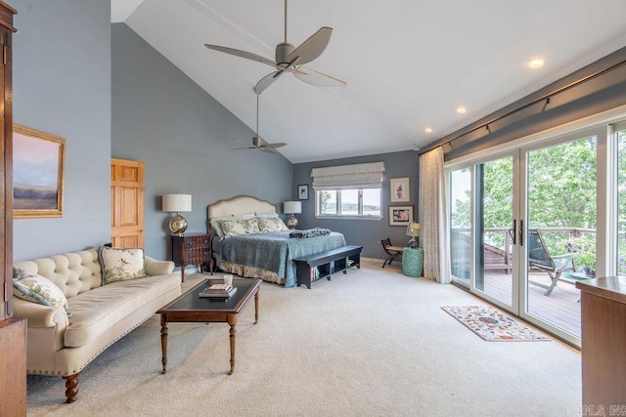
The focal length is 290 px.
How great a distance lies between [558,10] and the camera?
6.91 ft

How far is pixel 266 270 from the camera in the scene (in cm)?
490

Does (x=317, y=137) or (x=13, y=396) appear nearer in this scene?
(x=13, y=396)

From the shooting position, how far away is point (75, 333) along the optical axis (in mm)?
1948

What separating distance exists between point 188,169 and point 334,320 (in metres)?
4.07

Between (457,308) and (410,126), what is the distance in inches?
119

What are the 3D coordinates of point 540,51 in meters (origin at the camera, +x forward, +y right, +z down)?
(2.47, 1.93, -1.34)

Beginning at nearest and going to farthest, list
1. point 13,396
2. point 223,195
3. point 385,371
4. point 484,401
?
1. point 13,396
2. point 484,401
3. point 385,371
4. point 223,195

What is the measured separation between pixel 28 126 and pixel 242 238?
128 inches

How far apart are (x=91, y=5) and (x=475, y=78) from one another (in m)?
4.38

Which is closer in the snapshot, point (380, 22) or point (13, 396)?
point (13, 396)

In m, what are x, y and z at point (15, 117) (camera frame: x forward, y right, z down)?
(2.48, -2.54, -0.78)

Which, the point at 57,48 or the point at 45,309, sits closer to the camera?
the point at 45,309

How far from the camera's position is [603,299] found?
1334 millimetres

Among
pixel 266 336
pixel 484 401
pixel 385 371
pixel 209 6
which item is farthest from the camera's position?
pixel 209 6

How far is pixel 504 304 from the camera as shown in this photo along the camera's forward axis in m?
3.56

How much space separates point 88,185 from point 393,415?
3.77m

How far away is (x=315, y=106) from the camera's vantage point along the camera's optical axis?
5449 millimetres

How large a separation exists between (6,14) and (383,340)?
11.2 ft

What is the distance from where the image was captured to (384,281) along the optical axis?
16.2 ft

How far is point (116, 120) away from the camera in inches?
180

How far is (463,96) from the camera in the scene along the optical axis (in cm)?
356

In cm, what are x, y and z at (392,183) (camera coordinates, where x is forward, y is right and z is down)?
(645, 177, -56)
